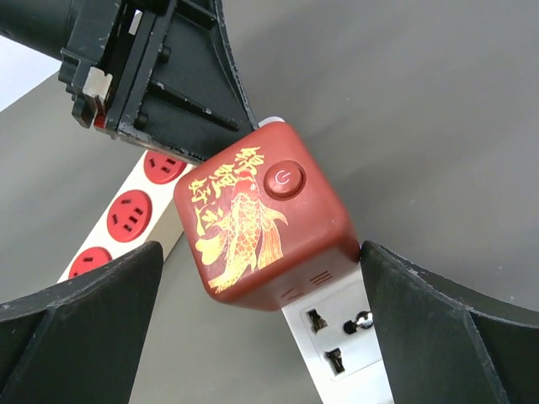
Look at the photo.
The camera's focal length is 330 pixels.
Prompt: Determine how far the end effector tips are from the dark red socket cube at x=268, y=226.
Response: 1.5 in

